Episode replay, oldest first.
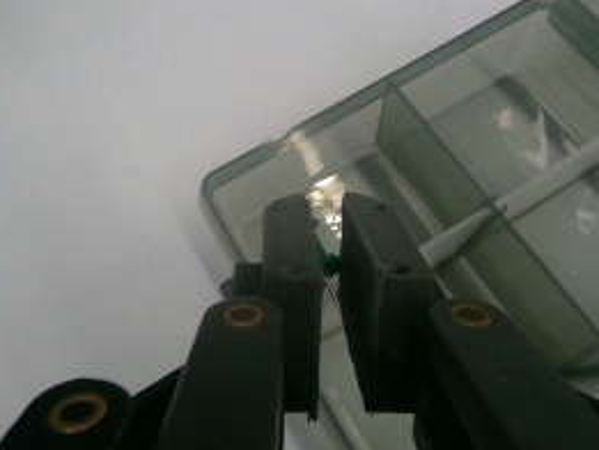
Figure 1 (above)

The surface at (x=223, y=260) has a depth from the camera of 17.2 centimetres.
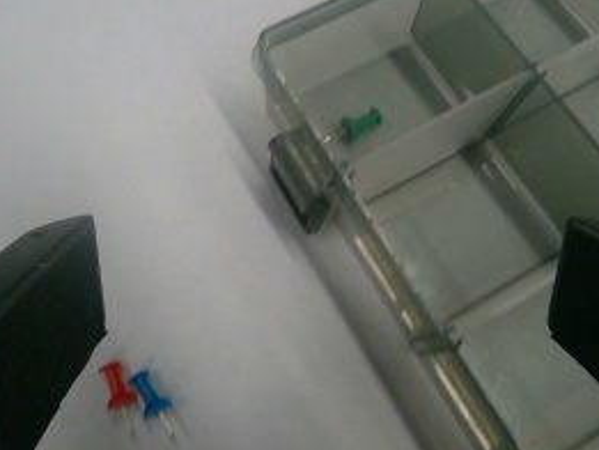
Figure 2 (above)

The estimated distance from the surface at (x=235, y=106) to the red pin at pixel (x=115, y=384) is 10.2 centimetres.
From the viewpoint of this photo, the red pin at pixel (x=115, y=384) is 14.8 centimetres away.
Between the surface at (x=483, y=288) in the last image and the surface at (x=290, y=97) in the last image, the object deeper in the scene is the surface at (x=483, y=288) in the last image.
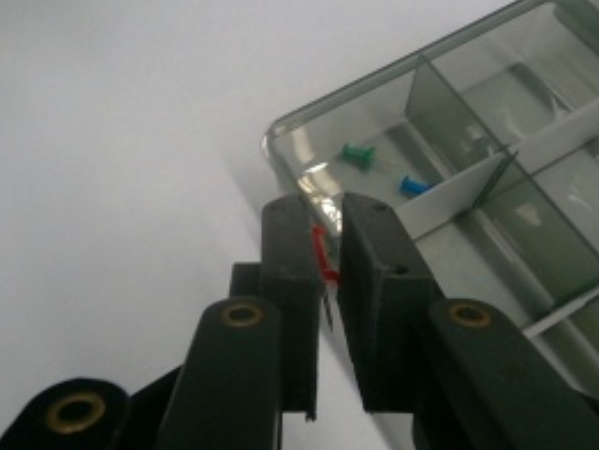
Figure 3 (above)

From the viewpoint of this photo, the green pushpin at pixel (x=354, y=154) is 20.1 centimetres away.
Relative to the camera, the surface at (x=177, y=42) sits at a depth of 23.5 centimetres.
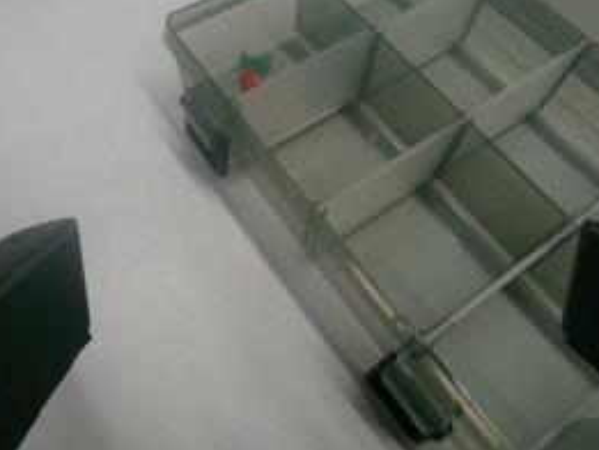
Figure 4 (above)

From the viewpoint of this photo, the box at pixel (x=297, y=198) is 15.5 centimetres away.
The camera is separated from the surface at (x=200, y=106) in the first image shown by 19.3 centimetres.
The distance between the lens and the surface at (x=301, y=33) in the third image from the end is 14.8 centimetres.
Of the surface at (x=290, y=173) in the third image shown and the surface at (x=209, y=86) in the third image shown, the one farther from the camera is the surface at (x=209, y=86) in the third image shown.
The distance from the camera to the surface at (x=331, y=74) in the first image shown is 19.6 centimetres.
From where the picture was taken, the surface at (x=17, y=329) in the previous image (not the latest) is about 18.5 centimetres away.
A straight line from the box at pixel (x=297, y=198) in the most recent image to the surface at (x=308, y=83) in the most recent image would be 5.3 centimetres long.
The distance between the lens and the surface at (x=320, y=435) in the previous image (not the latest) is 16.8 centimetres.
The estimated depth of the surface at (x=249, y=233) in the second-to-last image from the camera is 19.7 centimetres.
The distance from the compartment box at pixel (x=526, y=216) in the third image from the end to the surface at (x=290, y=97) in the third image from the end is 9.1 centimetres.
